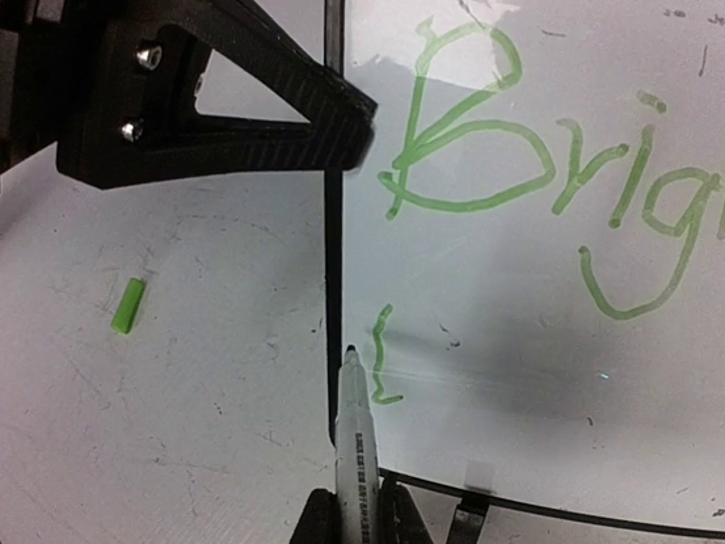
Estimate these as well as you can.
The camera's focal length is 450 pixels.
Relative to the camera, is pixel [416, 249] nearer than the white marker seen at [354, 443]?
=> nope
